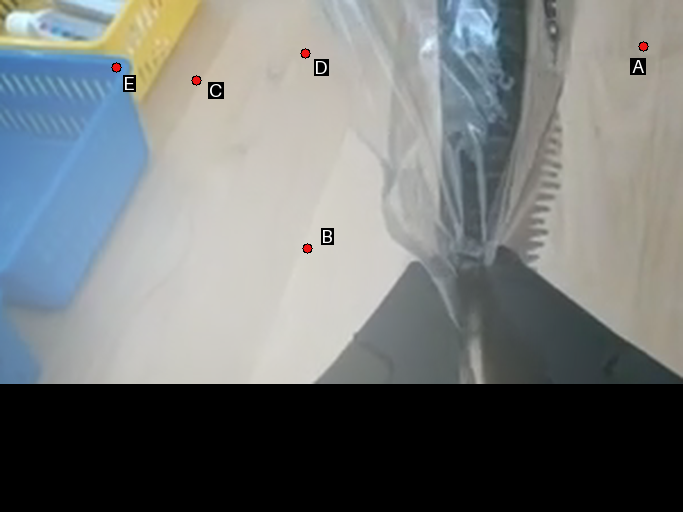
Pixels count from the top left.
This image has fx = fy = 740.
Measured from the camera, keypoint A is 34.1 centimetres away.
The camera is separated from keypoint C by 40.5 centimetres.
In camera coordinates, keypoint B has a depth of 32.4 centimetres.
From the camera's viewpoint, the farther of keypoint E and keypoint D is keypoint D.
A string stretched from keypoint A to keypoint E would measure 24.8 centimetres.
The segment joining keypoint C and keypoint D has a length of 6.2 centimetres.
